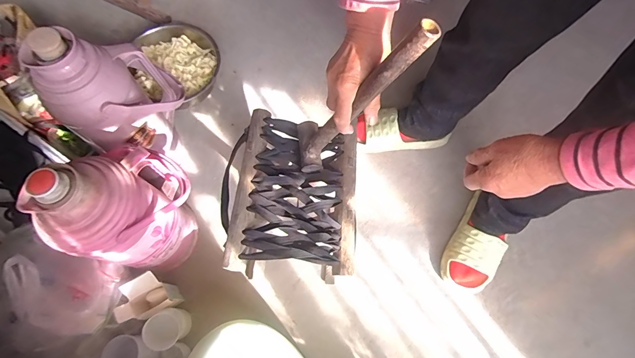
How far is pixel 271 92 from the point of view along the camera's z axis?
930 mm

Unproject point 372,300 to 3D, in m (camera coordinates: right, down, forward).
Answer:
(0.122, 0.269, 0.758)

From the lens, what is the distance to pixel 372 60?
0.419 metres

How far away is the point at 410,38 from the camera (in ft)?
1.146

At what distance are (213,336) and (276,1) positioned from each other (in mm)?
932

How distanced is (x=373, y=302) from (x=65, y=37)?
0.747 metres

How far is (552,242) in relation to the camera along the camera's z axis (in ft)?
2.709

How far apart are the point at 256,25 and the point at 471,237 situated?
825 millimetres

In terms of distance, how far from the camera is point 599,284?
2.642 ft

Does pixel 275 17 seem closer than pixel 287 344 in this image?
No

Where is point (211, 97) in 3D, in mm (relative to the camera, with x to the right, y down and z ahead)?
(-282, -218, 913)

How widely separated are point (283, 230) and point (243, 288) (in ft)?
1.045

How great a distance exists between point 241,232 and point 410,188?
0.474 meters

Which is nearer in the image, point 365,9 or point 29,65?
point 365,9

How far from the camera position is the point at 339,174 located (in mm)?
565

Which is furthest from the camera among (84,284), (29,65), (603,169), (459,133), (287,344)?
(459,133)

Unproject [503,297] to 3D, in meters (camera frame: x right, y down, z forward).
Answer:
(0.429, 0.273, 0.793)

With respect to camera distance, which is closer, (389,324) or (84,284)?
(84,284)

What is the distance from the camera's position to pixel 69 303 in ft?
1.902

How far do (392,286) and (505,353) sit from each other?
0.905 ft

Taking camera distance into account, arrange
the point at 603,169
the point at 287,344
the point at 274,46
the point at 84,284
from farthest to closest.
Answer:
the point at 274,46 > the point at 287,344 > the point at 84,284 > the point at 603,169

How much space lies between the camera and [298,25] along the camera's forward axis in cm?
102.2

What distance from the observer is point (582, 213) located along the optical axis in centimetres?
82.7
